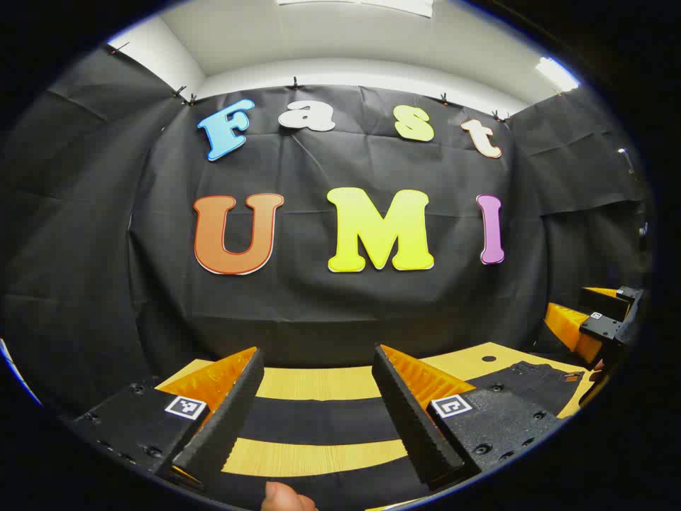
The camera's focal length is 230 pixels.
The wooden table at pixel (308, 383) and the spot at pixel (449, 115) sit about 119 centimeters from each other.
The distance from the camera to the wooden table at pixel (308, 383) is 48 centimeters.
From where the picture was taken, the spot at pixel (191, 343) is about 54 centimeters away.
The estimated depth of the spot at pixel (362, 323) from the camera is 60 centimeters.
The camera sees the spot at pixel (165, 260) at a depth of 54 centimeters.
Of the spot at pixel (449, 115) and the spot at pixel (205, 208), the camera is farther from the spot at pixel (449, 115).
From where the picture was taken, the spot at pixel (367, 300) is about 60 centimeters away.
